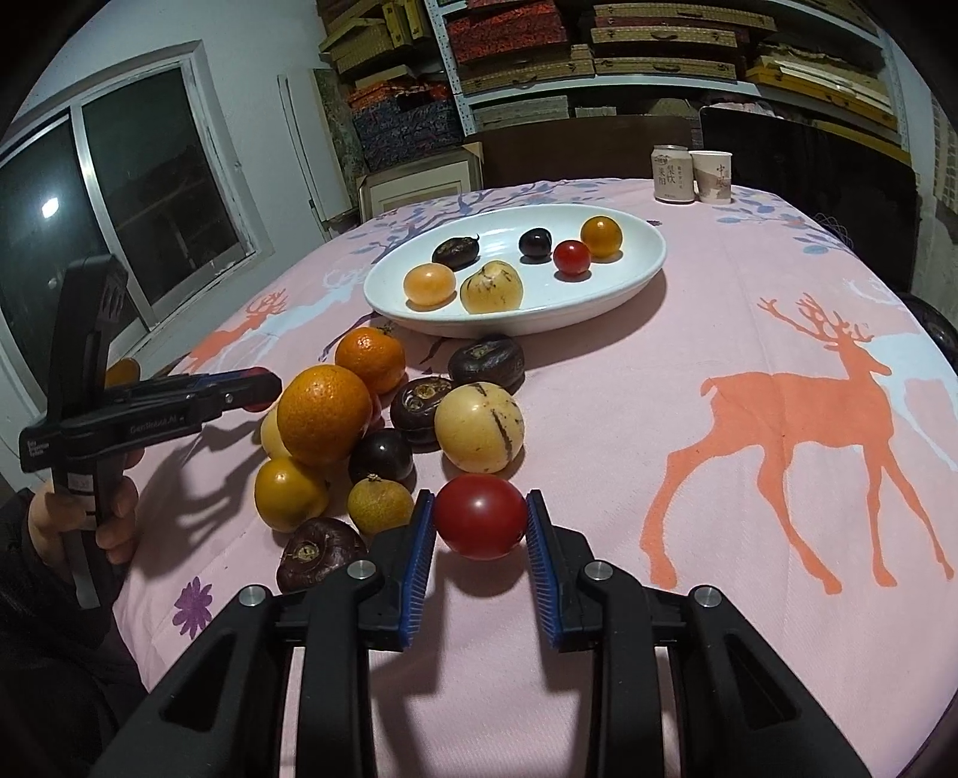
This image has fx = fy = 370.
Query: Measured from the camera, what are the coordinates of the paper cup along x right, y down, z forward? Please use cm.
Result: (33.7, -35.6, 37.6)
